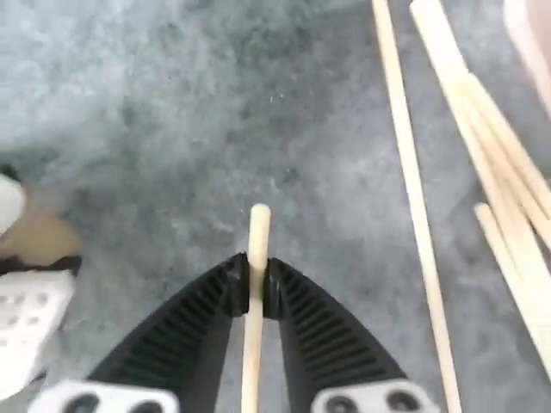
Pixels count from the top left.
Estimate how far from the lens the loose chopsticks at 482,172 is. Round it. roughly 16 cm
Depth reading at the point at 522,366? Round it. roughly 18 cm
Tell me how far into the scene the point at 70,177 sits, measured from the camera. Round it. roughly 17 cm
Less than 39 cm between the lens and the point at 170,158? yes
Estimate the camera's range to the point at 353,27. Round it. roughly 16 cm
what depth is the point at 392,135 at
Round it. roughly 16 cm
Guess how far the point at 313,149 is from the lens. Round it. roughly 16 cm
Determine whether the point at 297,95 is positioned at a distance of less than 9 cm from the camera. no
